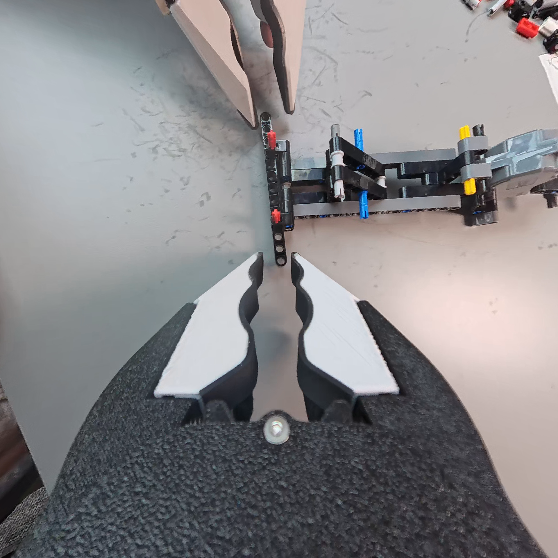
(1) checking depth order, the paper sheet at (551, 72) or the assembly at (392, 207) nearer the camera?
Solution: I'd say the assembly.
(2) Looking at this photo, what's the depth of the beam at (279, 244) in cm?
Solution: That's 15.6 cm.
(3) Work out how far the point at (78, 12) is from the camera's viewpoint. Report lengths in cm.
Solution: I'd say 15.8 cm.
